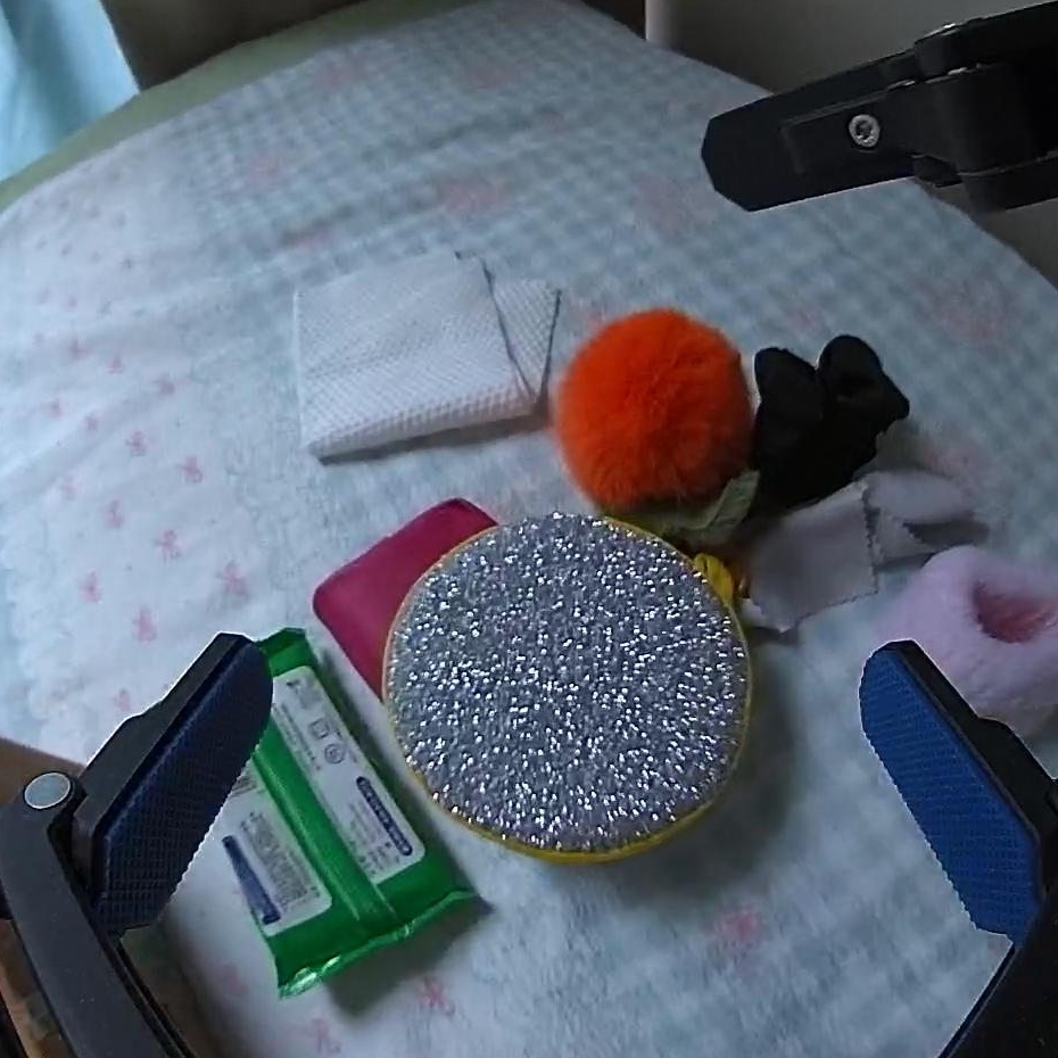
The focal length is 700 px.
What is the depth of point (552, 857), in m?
0.16
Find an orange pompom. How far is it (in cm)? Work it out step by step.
Pixel: (654, 407)
Edge pixels: (555, 420), (748, 396)
Size in the image = sqrt((748 - 555)**2 + (420 - 396)**2) = 194 px
Actual size ~ 6.6 cm
Distance = focal length * actual size / size in the image = 700 * 6.6 / 194 = 23.8 cm
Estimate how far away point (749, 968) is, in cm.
17.5
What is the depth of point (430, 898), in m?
0.19
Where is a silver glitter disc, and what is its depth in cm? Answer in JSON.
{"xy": [565, 669], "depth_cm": 18.6}
